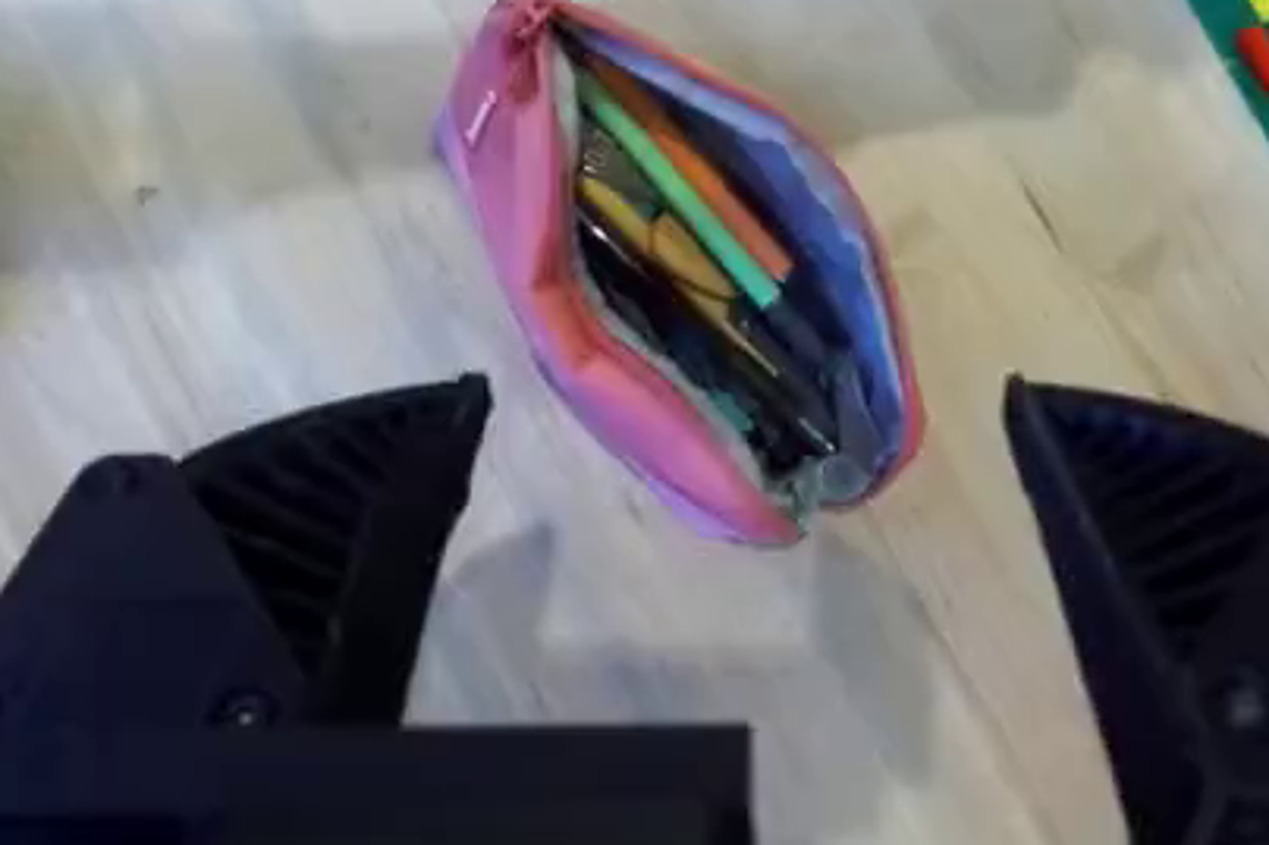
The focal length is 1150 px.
Prompt: Edge to edge, how wide is the bag in m? Leave out the unit.
Response: 0.117

Prompt: The bag at (695, 290) to the green pen at (673, 193), how far in m? Leave out the unit.
Response: 0.037

Prompt: I'm curious how long the bag is. (Unit: m) Leave out the unit.
Response: 0.214

